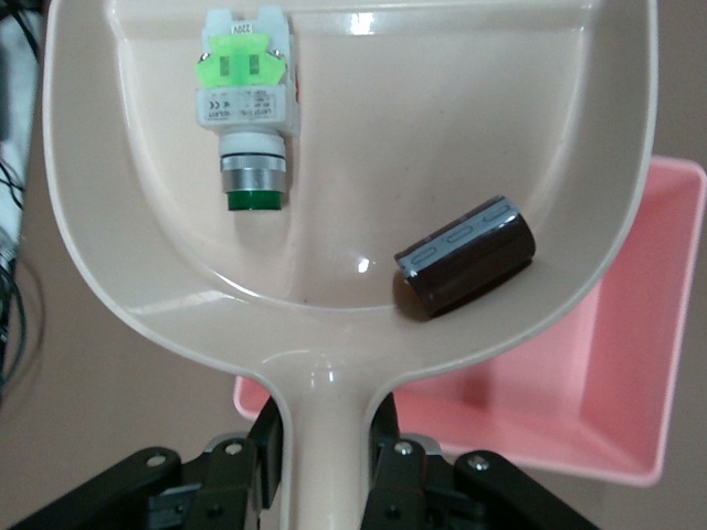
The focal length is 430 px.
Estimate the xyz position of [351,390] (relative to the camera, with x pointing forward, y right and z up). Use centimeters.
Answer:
(14.7, -0.2, -4.1)

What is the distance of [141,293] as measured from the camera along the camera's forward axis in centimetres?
16.8

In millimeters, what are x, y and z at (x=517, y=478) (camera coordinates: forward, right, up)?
(103, 39, -51)

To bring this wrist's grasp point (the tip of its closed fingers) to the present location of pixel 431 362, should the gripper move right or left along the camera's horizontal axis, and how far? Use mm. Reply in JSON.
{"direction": "right", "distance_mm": 37}

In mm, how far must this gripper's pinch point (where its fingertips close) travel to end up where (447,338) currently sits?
58

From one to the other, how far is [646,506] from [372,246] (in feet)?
1.360

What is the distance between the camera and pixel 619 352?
0.362m

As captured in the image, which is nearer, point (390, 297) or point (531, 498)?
point (531, 498)

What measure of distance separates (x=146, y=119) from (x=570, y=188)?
0.646ft

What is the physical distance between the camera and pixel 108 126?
19.1 centimetres

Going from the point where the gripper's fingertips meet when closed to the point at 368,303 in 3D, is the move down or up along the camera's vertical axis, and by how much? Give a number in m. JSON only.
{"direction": "up", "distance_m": 0.047}

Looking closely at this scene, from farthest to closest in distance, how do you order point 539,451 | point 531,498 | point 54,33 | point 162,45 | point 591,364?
point 591,364 > point 539,451 > point 162,45 > point 54,33 > point 531,498

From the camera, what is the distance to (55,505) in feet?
0.308

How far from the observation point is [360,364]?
0.159 m

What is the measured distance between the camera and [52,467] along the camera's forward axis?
0.421 metres

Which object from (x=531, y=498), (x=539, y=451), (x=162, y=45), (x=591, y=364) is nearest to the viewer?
(x=531, y=498)

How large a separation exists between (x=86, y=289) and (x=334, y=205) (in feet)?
1.148

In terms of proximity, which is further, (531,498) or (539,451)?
(539,451)

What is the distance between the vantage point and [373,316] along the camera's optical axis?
194mm

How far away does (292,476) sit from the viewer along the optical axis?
13.4 centimetres

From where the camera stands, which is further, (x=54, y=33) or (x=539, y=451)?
(x=539, y=451)

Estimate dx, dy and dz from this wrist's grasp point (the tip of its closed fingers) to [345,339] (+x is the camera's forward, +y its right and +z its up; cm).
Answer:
(1.2, 0.6, 3.4)

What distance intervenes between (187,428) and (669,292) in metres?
0.436

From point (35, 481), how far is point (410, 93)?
0.503m

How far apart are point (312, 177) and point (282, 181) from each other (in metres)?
0.016

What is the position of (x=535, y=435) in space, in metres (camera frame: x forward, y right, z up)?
(0.380, 0.159, -0.148)

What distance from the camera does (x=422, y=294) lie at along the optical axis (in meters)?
0.176
